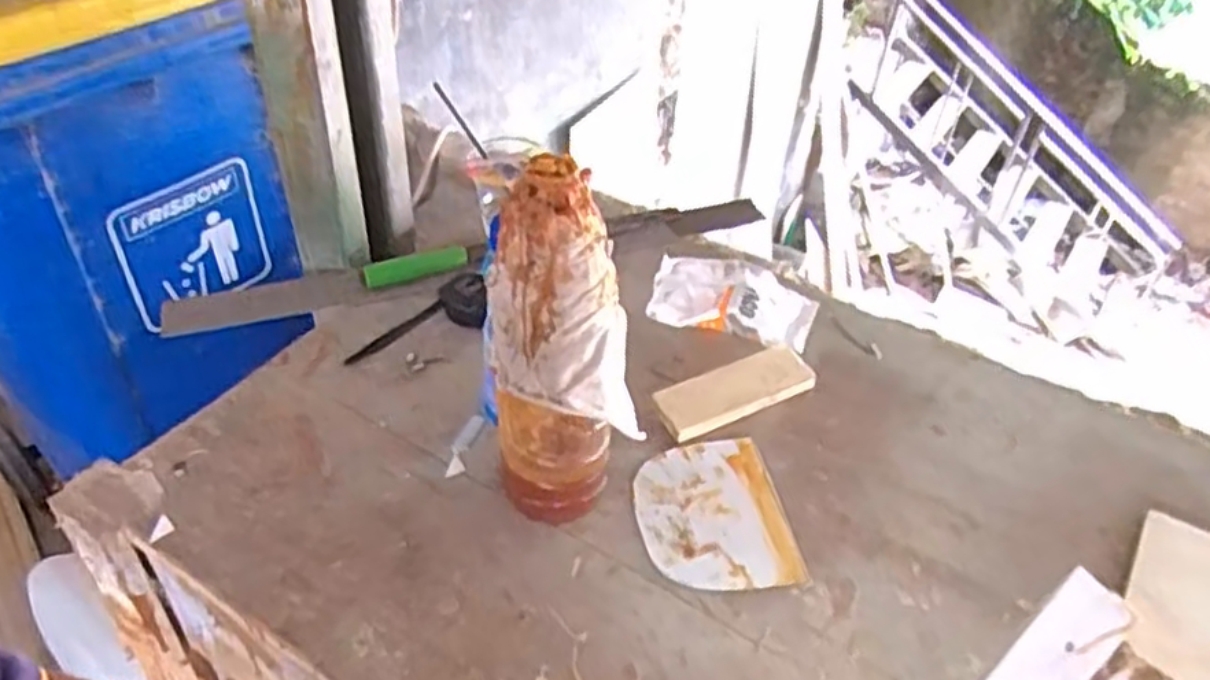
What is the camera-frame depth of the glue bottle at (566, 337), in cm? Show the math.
Edges: (538, 154), (578, 518)
Actual size across the view ≈ 26.1 cm
Apparent size = √((578 - 538)² + (518 - 154)²) = 366 px
Focal length ≈ 900 px
Distance = focal length · actual size / apparent size = 900 · 26.1 / 366 = 64.2 cm
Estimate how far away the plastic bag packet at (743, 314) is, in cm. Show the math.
Edges: (653, 282), (815, 316)
Actual size across the view ≈ 16.7 cm
Apparent size = √((815 - 653)² + (316 - 282)²) = 166 px
Distance = focal length · actual size / apparent size = 900 · 16.7 / 166 = 90.5 cm
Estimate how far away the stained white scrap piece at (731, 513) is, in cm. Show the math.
Edges: (634, 515), (785, 515)
Actual size across the view ≈ 12.5 cm
Apparent size = 785 - 634 = 151 px
Distance = focal length · actual size / apparent size = 900 · 12.5 / 151 = 74.5 cm
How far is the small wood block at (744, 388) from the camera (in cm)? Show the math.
Edges: (662, 421), (804, 361)
Actual size across the view ≈ 14.3 cm
Apparent size = √((804 - 662)² + (421 - 361)²) = 154 px
Distance = focal length · actual size / apparent size = 900 · 14.3 / 154 = 83.6 cm
